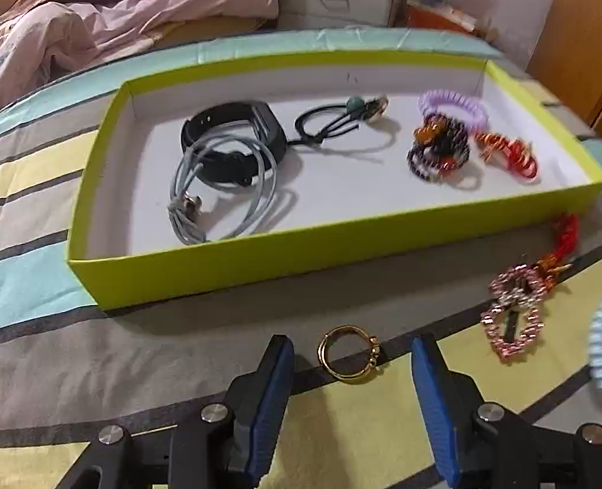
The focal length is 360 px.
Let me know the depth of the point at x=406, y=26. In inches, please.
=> 44.8 inches
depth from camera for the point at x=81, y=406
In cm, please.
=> 11.2 centimetres
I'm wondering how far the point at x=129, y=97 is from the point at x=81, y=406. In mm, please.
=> 187 millimetres
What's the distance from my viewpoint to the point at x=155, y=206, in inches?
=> 6.9 inches
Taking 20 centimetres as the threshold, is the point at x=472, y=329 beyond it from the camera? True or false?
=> false
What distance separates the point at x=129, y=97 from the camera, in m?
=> 0.206 metres
